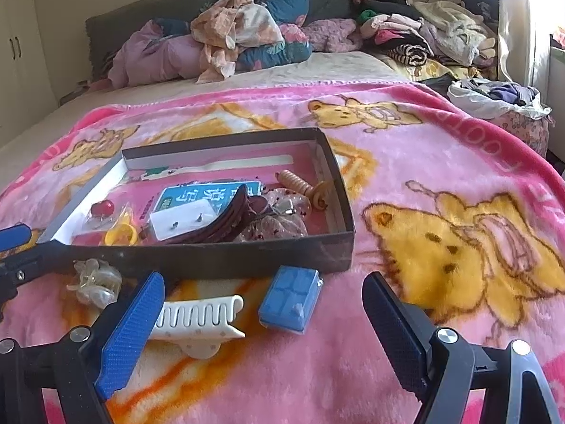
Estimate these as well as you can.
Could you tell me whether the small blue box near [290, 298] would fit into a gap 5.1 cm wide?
yes
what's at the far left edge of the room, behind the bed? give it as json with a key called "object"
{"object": "white wardrobe"}
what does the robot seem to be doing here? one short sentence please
it looks like it's sorting small items in or out of an open box on a bed.
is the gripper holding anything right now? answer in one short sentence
no, its jaws are open and it doesn't seem to be holding anything.
